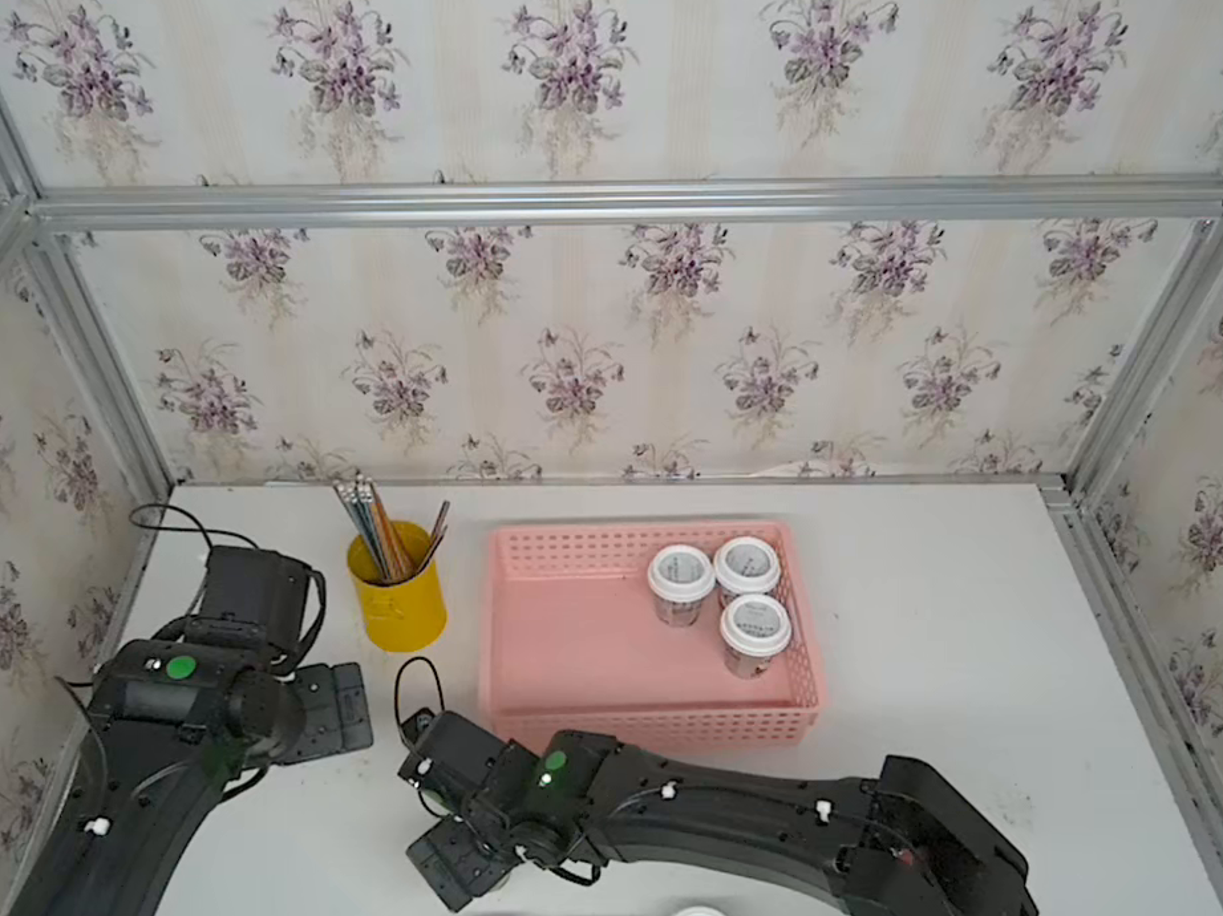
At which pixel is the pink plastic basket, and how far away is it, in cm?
(572, 637), 109.4 cm
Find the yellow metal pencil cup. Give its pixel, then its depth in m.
(404, 613), 1.013 m
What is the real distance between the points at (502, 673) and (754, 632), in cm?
27.2
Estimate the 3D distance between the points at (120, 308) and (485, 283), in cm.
40.4
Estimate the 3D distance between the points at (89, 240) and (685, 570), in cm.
71.1
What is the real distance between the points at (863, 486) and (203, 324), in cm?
83.4
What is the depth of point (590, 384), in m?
1.168
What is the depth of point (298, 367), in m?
1.139
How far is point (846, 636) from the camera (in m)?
1.090
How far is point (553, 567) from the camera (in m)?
1.118
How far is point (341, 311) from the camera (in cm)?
107.8
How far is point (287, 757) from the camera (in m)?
0.691
